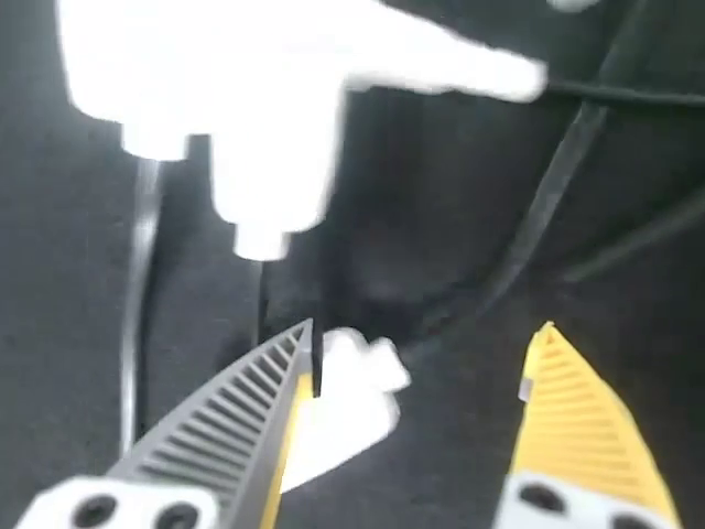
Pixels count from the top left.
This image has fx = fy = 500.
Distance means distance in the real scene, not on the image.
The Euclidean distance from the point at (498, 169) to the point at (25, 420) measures 14.5 centimetres.
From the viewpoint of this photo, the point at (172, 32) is 8.9 centimetres away.
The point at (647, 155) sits 10.9 centimetres from the camera.
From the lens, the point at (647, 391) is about 12.6 centimetres away.
